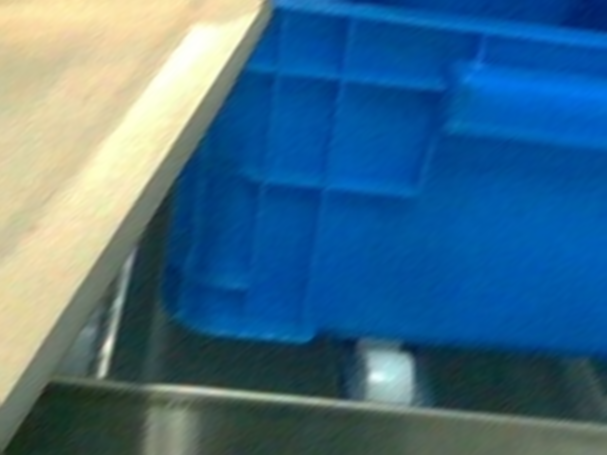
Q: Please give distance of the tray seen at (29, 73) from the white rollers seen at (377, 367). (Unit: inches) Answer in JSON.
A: {"answer_in": 8.9}
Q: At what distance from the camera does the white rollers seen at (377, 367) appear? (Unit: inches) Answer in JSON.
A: {"answer_in": 17.5}
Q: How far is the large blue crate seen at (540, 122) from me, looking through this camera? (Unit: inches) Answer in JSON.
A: {"answer_in": 14.8}
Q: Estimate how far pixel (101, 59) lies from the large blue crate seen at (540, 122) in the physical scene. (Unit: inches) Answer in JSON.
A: {"answer_in": 7.0}
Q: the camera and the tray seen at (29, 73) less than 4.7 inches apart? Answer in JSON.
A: {"answer": false}
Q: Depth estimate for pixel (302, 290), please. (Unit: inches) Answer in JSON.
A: {"answer_in": 16.8}
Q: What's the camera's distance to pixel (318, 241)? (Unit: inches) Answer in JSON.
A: {"answer_in": 16.2}
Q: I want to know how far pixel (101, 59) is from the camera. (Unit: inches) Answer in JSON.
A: {"answer_in": 11.7}
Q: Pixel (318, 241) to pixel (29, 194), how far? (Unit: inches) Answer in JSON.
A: {"answer_in": 7.2}
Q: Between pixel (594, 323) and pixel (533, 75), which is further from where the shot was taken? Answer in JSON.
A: {"answer": "pixel (594, 323)"}
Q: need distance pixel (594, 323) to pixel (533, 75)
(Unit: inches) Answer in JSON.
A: {"answer_in": 5.3}
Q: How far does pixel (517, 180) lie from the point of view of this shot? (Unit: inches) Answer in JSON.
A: {"answer_in": 15.8}
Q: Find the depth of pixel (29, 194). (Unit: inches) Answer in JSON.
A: {"answer_in": 9.7}
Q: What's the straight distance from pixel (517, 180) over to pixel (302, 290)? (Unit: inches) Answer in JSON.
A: {"answer_in": 4.2}
